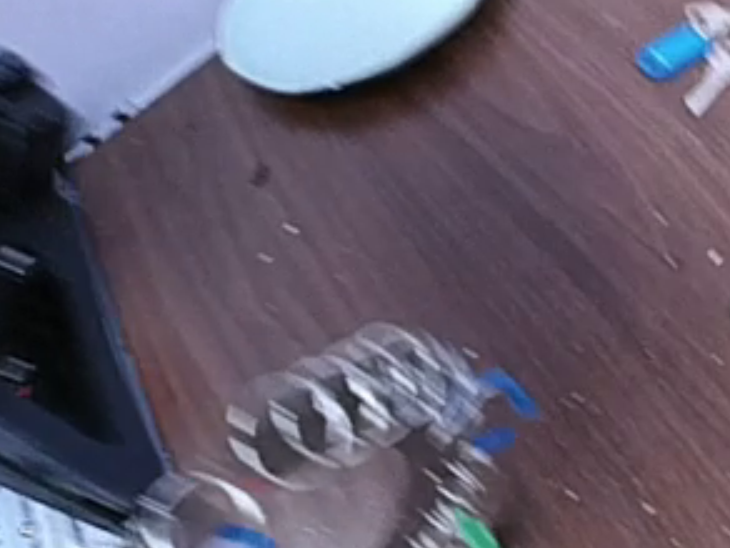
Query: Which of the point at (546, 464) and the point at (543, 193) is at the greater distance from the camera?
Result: the point at (543, 193)
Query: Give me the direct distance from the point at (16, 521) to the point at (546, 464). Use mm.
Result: 317 mm
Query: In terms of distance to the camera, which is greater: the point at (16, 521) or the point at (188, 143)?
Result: the point at (188, 143)
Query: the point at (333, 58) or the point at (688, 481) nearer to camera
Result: the point at (688, 481)
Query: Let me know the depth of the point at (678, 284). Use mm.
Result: 378 mm
